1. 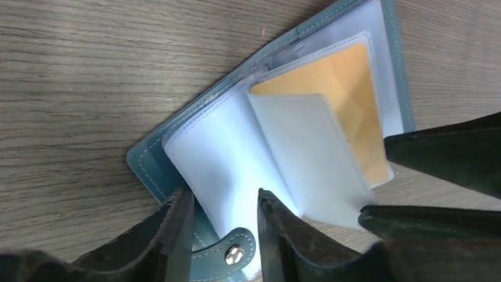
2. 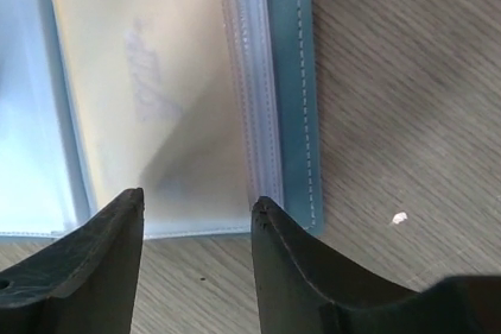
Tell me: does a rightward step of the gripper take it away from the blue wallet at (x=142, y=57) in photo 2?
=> yes
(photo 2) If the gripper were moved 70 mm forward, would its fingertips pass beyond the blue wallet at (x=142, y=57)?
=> yes
